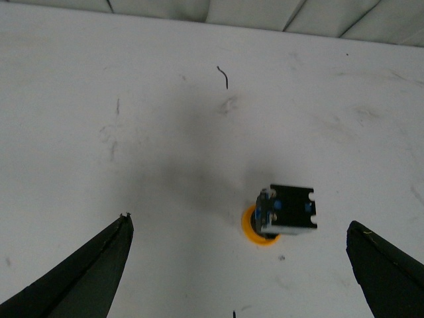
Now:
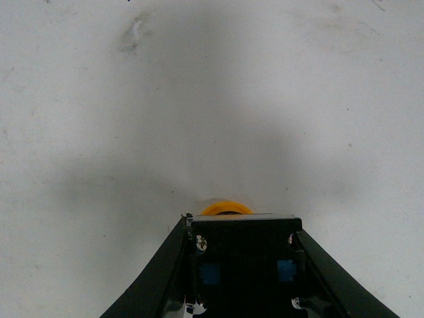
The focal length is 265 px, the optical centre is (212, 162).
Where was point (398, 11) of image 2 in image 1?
[369, 128]
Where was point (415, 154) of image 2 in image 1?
[374, 205]
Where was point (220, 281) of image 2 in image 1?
[280, 208]
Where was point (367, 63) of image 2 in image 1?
[351, 150]
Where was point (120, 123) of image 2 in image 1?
[212, 149]
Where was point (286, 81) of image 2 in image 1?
[305, 149]
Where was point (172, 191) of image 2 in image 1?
[234, 192]
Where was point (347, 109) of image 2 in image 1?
[337, 172]
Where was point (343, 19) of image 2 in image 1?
[340, 125]
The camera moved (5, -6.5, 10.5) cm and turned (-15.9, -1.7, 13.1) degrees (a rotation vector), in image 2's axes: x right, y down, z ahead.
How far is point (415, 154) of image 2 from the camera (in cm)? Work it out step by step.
In image 1: (374, 205)
Lens distortion: small
With the camera's turn undone = (374, 205) rotated by (15.9, 1.7, -13.1) degrees = (384, 92)
Disparity in y = 92 − 154 = -62 px
Pixels from centre = 92 − 162 = -70 px
Depth = (focal length × move down − pixels from centre × move ahead) / disparity = (265 × (-6.5) − (-70) × 10.5) / (-62) = (-1722.5 − (-735)) / (-62) = -987.5 / (-62) = 15.9 cm
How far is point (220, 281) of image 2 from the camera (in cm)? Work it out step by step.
In image 1: (280, 208)
Lens distortion: small
With the camera's turn undone = (280, 208) rotated by (15.9, 1.7, -13.1) degrees = (289, 117)
Disparity in y = 117 − 281 = -164 px
Pixels from centre = 117 − 162 = -45 px
Depth = (focal length × move down − pixels from centre × move ahead) / disparity = (265 × (-6.5) − (-45) × 10.5) / (-164) = (-1722.5 − (-472.5)) / (-164) = -1250 / (-164) = 7.6 cm
